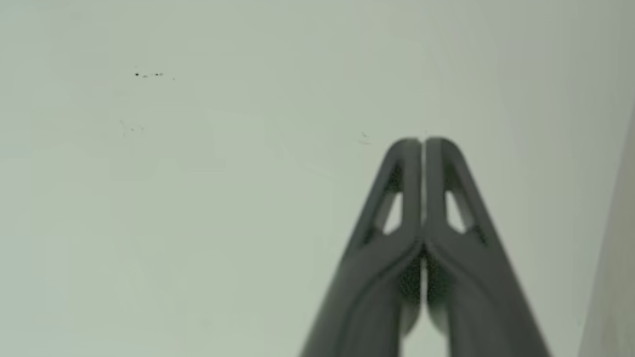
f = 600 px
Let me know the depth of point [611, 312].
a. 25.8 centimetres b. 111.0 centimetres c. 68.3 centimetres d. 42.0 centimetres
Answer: d. 42.0 centimetres
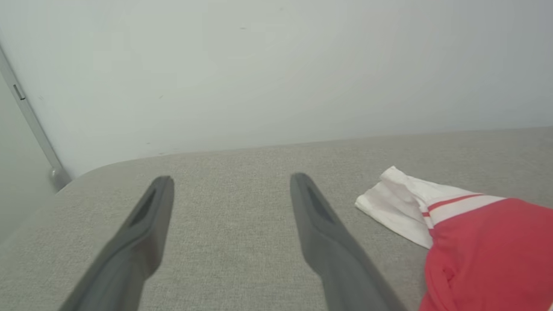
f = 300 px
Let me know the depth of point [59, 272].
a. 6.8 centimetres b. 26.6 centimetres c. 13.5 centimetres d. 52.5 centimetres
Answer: b. 26.6 centimetres
